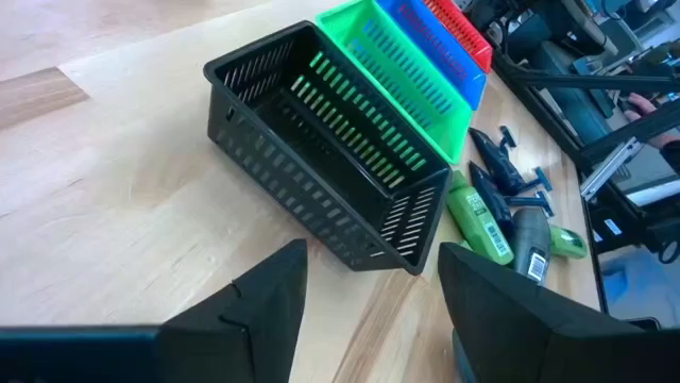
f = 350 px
[request] Where, right or left, would the green bottle at <475, 221> be in a left-right mirrored copy of the picture?
[reply] left
[request] Starting at the middle of the photo, does the path to the green bottle at <475, 221> head away from or towards the right border?
[reply] towards
